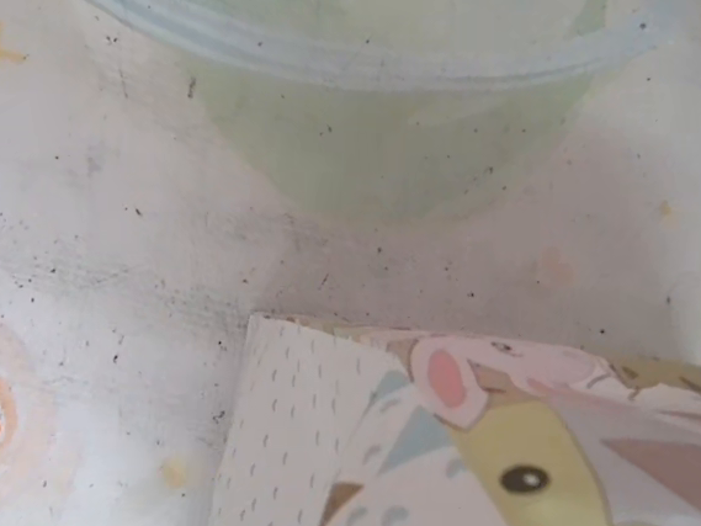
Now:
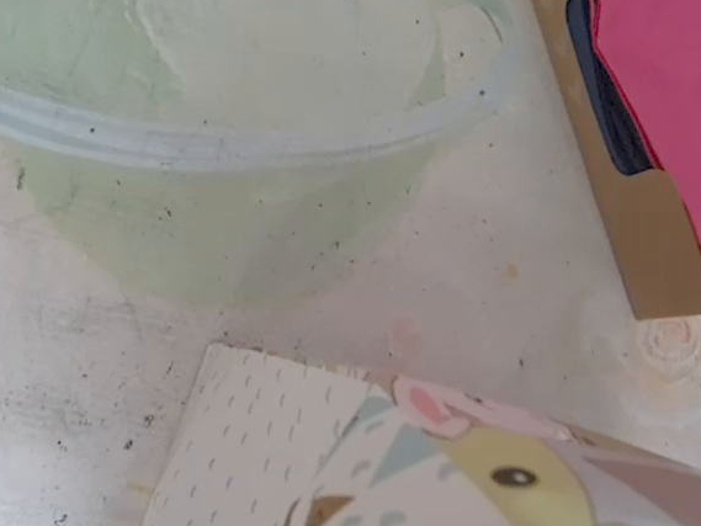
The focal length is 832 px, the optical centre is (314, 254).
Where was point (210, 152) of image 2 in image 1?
[371, 71]
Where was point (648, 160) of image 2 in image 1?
out of view
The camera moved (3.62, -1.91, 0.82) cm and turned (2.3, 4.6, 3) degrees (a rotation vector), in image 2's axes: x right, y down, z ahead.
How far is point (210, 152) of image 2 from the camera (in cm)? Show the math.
Match in image 1: (371, 71)
Lens distortion: small, but non-square pixels can throw off triangulation
Depth by eye ≈ 35.2 cm
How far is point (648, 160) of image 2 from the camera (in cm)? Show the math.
Match in image 1: out of view, so can't triangulate
Depth by eye ≈ 35.6 cm
